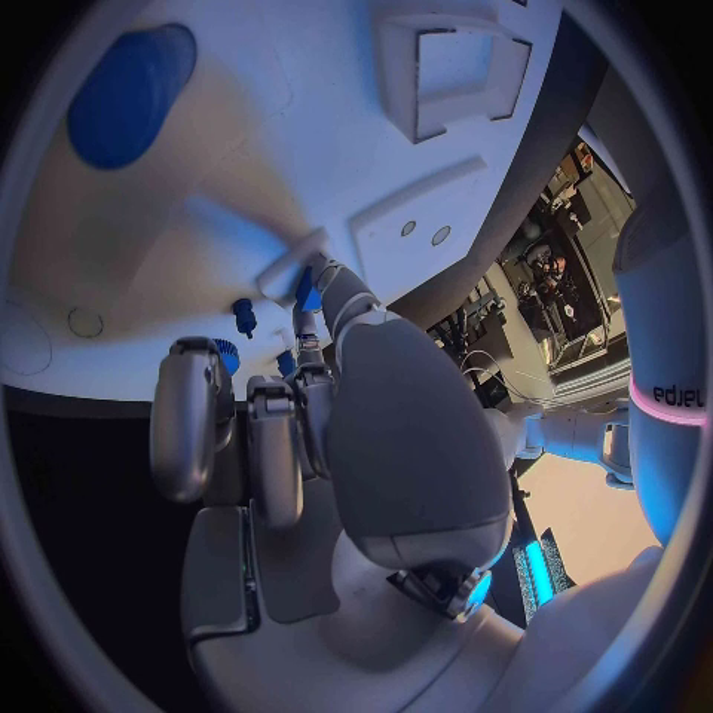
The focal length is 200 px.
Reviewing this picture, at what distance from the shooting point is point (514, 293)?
2136mm

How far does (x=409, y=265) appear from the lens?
187 millimetres

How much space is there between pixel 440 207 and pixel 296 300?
124 millimetres

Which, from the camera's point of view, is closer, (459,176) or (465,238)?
(459,176)

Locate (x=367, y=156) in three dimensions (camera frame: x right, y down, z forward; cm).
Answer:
(0.9, -8.3, 8.4)

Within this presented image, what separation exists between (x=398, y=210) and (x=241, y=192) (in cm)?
9.4

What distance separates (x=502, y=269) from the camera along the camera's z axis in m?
2.184

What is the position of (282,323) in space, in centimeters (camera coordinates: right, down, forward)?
(-6.2, -2.4, 17.5)

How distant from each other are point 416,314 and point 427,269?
18.0 centimetres

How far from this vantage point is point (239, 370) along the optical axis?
8.12 inches

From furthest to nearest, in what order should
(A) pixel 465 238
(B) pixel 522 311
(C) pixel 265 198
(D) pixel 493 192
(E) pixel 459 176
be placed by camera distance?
(B) pixel 522 311 → (A) pixel 465 238 → (D) pixel 493 192 → (E) pixel 459 176 → (C) pixel 265 198

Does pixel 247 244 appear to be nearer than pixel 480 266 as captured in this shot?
Yes

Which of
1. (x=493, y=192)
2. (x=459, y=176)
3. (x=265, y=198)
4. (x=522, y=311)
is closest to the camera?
(x=265, y=198)

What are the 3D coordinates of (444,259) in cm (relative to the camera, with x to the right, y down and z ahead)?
(11.8, -9.7, 22.2)

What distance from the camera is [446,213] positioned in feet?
0.449

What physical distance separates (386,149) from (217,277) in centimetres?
11.0

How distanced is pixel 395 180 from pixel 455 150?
0.048m

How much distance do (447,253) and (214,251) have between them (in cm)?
23.0

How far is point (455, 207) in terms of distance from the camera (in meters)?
0.135

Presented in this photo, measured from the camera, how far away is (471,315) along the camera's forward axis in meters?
1.301

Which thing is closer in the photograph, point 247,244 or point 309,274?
point 247,244

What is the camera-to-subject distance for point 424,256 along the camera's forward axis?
0.184 meters

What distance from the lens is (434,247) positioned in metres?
0.177
